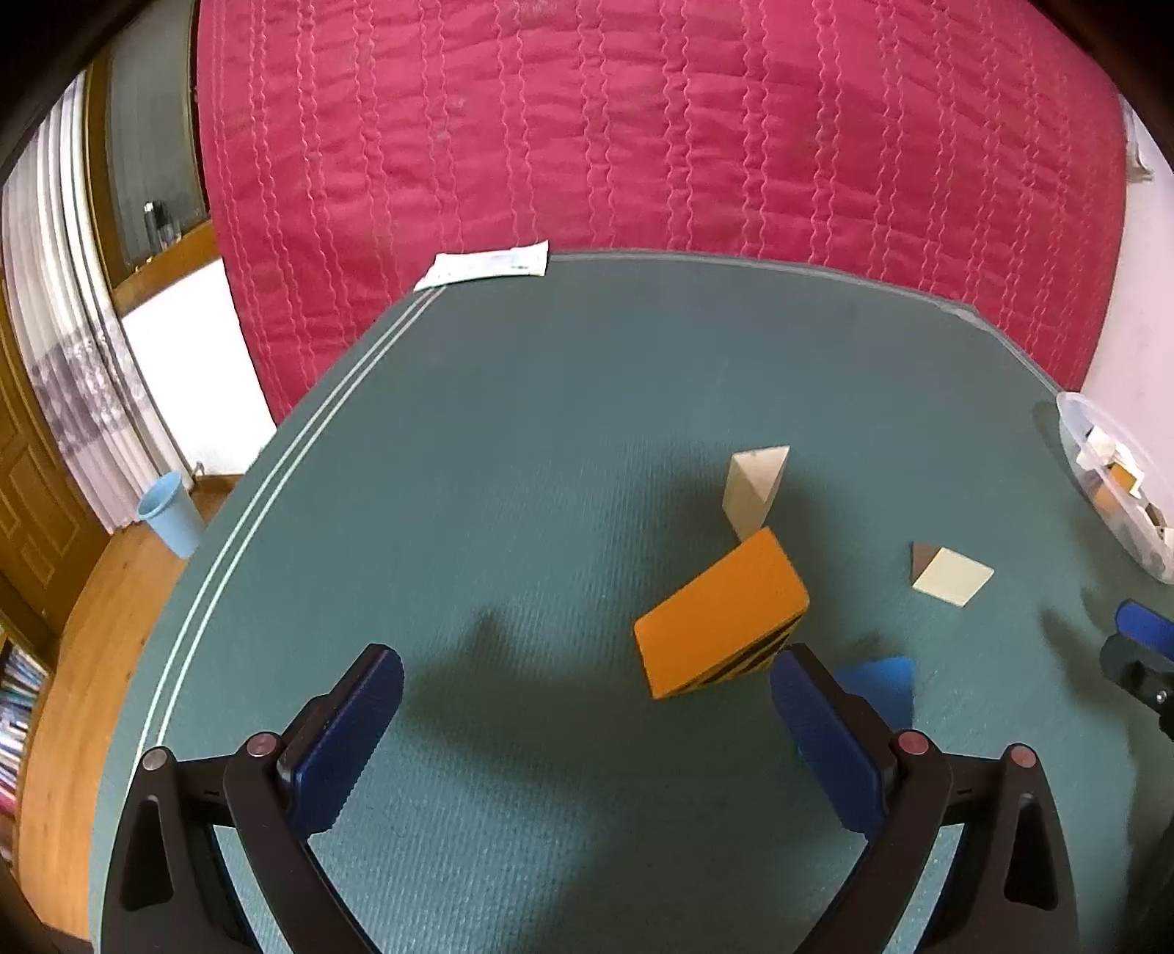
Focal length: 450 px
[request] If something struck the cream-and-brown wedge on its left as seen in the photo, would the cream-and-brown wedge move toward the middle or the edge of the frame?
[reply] The edge
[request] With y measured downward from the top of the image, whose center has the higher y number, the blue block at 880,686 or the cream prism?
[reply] The blue block
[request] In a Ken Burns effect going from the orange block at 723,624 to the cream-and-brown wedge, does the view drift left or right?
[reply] Right
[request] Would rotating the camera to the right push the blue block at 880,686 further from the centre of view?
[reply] No
